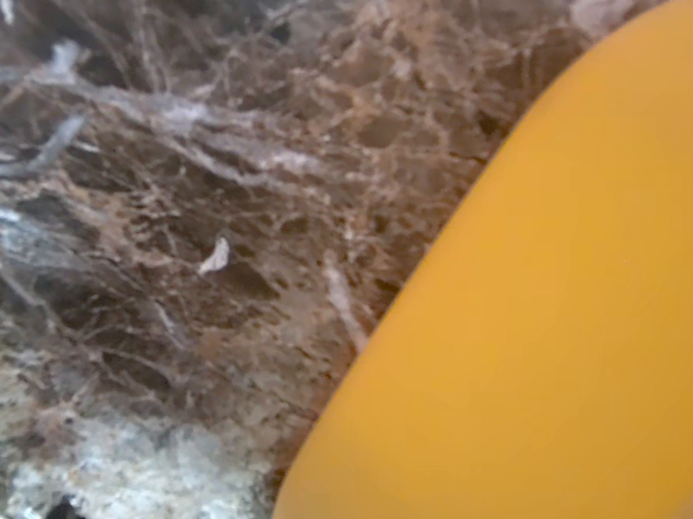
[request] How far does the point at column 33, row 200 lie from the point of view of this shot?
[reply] 7.7 cm
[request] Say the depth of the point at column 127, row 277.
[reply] 8.7 cm
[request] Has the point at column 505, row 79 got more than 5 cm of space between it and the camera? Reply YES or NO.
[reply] YES
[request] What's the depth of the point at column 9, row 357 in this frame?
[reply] 8.6 cm
